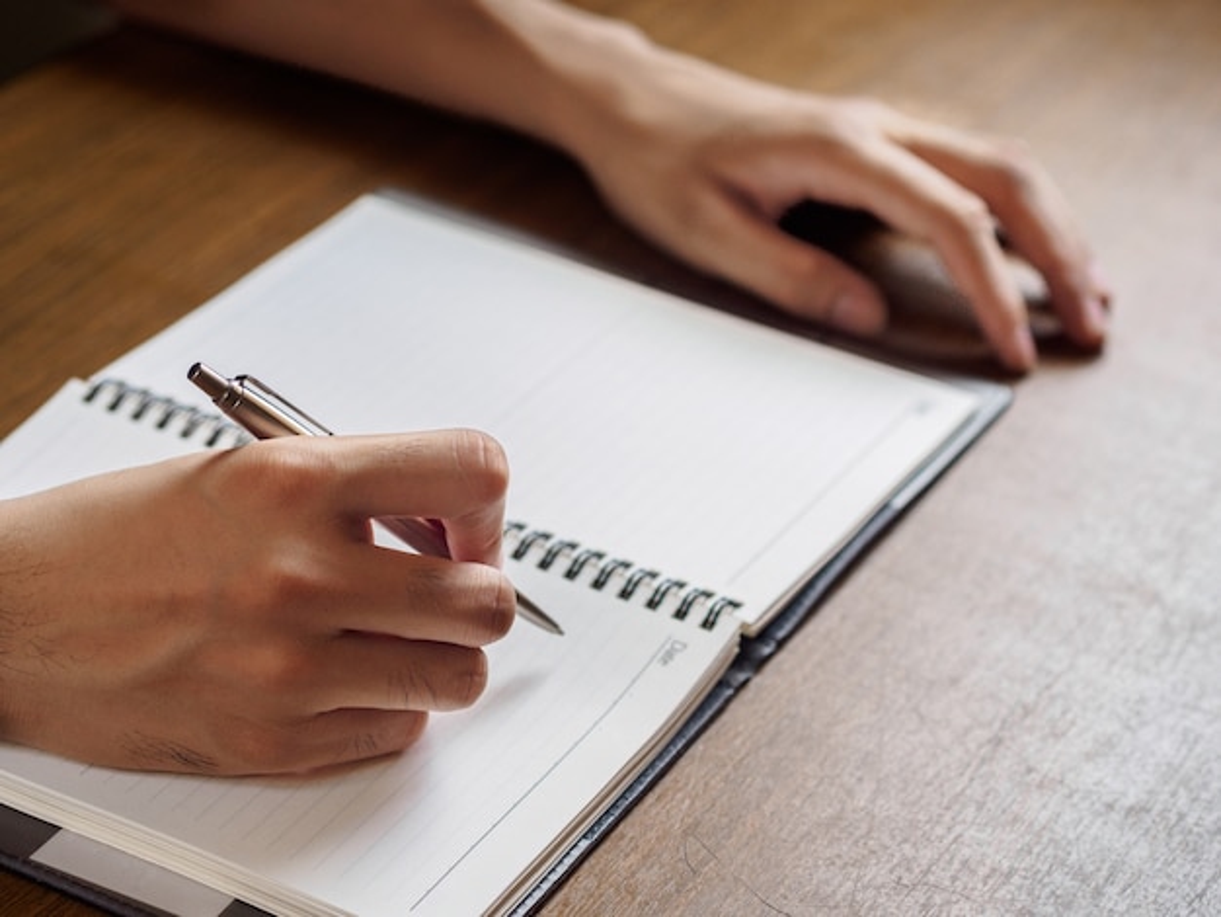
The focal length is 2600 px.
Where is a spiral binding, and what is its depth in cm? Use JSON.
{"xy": [617, 572], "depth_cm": 69.4}
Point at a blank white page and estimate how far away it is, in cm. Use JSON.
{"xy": [576, 391], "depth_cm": 77.0}
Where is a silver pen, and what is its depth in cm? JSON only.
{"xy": [297, 422], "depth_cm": 64.6}
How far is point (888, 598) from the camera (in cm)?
70.8
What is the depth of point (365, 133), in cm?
90.6
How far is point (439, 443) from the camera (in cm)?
62.0
